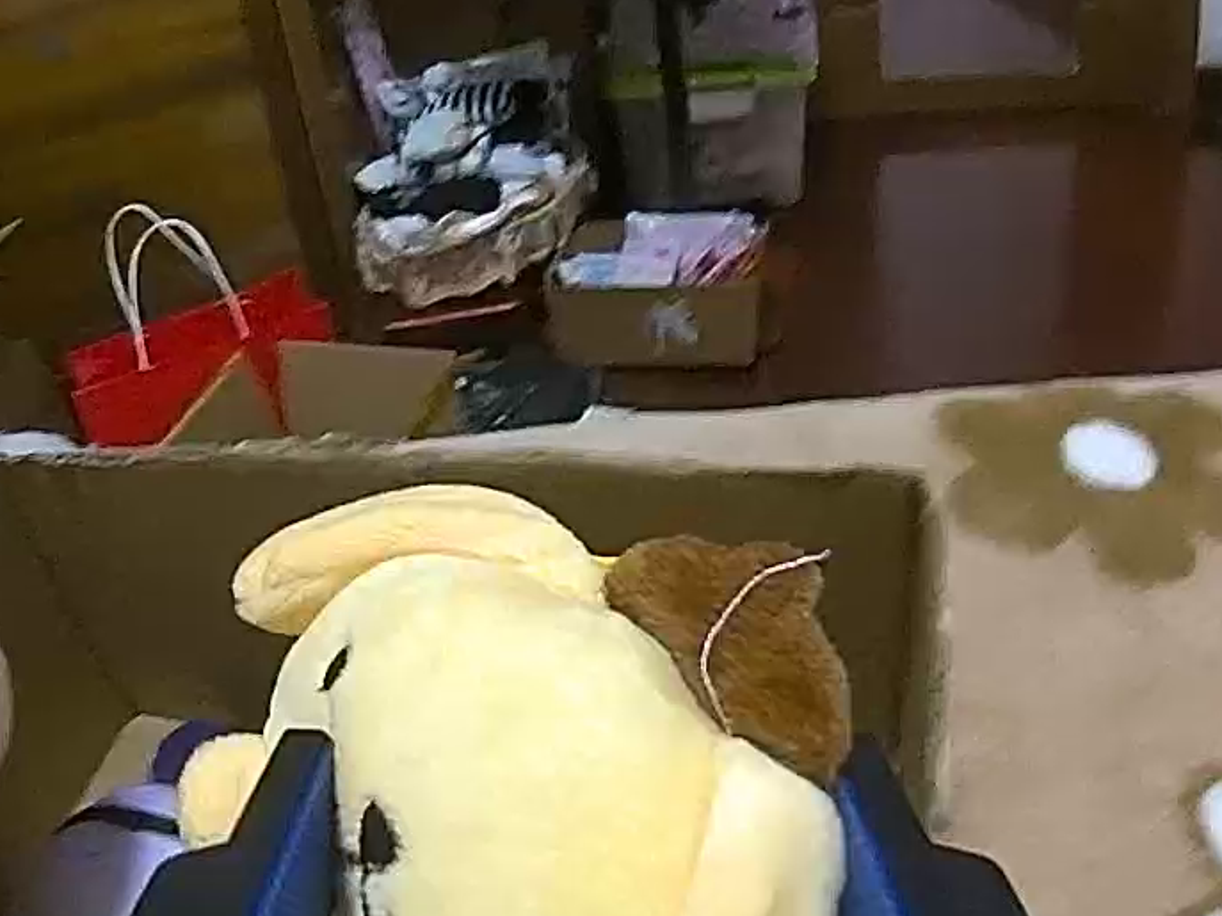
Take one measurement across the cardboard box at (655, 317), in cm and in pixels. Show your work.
Physical span ≈ 23.6 cm
Endpoints: (548, 319), (760, 317)
Span in the image = √((760 - 548)² + (319 - 317)²) = 212 px
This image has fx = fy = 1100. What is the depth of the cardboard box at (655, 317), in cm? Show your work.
Distance from the camera = focal length × physical span / span in the image = 1100 × 23.6 / 212 = 122.5 cm
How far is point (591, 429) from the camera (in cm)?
43.5
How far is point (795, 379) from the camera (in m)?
1.264
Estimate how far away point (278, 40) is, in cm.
117.9
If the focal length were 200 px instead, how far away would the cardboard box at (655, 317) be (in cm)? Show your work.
Distance from the camera = focal length × physical span / span in the image = 200 × 23.6 / 212 = 22.3 cm
